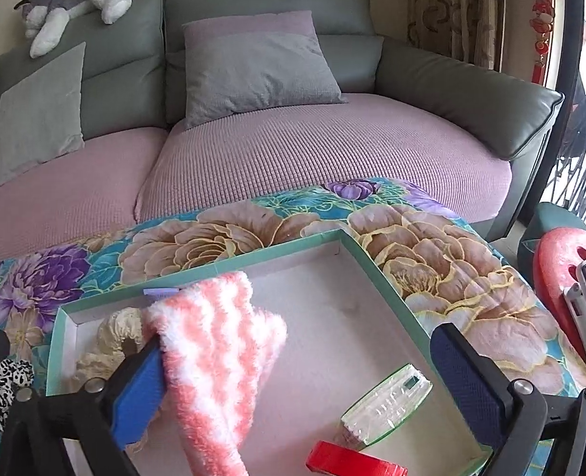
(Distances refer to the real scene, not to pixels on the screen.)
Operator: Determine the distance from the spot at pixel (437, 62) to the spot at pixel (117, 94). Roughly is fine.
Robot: About 101 centimetres
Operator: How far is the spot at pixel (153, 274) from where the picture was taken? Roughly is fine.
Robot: About 28 centimetres
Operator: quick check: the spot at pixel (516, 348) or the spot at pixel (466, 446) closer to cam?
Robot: The spot at pixel (466, 446)
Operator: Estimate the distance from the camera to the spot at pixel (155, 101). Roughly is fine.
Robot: About 77 centimetres
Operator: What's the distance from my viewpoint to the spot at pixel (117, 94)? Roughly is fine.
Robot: About 71 centimetres
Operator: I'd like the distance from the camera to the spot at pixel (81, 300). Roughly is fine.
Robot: About 22 centimetres
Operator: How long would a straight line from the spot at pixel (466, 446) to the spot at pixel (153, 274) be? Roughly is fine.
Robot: About 31 centimetres
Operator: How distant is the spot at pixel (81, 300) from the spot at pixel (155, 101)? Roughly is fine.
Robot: About 77 centimetres
